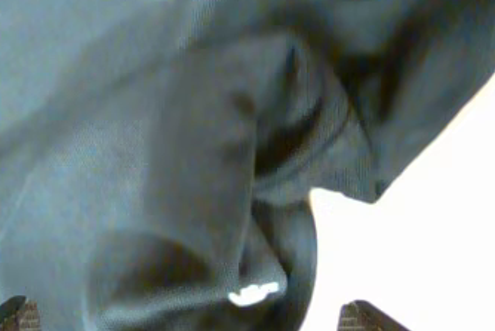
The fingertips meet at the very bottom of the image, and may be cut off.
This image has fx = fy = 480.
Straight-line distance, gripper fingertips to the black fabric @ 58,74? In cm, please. 12.1 centimeters
